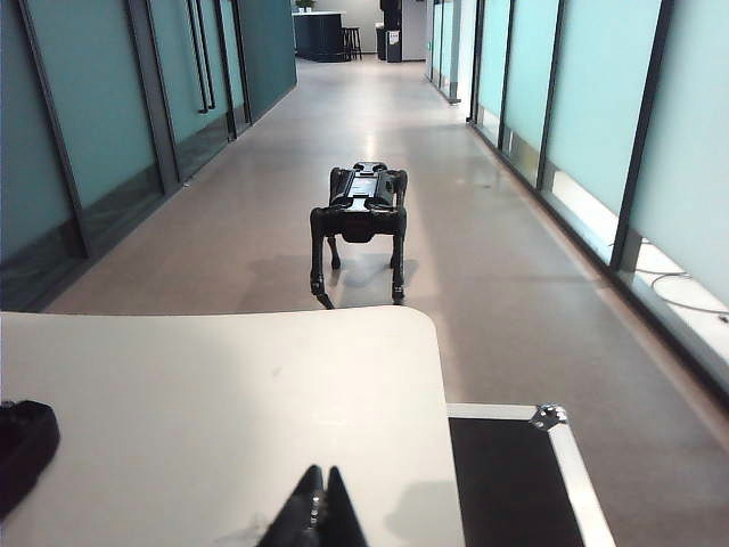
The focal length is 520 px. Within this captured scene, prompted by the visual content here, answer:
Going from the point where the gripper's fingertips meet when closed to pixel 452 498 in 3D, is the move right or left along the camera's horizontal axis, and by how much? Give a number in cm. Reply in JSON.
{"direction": "right", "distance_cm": 6.7}

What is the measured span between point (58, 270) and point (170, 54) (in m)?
1.83

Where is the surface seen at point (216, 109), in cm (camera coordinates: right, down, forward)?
(-124.9, -131.3, 421.6)

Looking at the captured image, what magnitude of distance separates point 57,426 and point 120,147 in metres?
2.62

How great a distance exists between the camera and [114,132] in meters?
2.64

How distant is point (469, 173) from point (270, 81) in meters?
3.15

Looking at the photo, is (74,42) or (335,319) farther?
(74,42)

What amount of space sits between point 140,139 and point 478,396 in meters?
2.41

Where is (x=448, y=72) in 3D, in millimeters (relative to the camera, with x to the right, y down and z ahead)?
(882, -2282, 5947)

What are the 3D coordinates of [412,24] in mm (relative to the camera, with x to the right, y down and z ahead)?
(598, -3540, 7449)

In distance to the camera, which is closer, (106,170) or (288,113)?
(106,170)

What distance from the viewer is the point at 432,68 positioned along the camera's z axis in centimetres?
674.6

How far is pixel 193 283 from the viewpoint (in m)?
2.22

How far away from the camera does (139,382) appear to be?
492 millimetres

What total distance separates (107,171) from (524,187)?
2419 millimetres

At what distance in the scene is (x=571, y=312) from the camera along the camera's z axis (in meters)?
1.96

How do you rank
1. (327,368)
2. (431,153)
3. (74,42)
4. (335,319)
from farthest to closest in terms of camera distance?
(431,153), (74,42), (335,319), (327,368)

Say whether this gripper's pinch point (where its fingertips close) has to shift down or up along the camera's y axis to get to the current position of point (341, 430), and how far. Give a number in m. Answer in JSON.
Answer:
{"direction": "down", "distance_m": 0.095}

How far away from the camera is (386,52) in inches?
297.14

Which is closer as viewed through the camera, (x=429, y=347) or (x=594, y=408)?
(x=429, y=347)

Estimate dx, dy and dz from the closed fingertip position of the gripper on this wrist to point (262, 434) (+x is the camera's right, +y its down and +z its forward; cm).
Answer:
(-8.1, 9.7, 33.2)

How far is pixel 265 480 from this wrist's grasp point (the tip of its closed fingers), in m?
0.32

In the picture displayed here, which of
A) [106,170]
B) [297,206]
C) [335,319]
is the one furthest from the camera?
[297,206]

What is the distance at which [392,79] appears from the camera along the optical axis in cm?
712.7

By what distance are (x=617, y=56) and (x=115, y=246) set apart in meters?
2.43

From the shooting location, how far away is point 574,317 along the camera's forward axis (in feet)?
6.31

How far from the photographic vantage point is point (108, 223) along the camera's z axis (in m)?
2.59
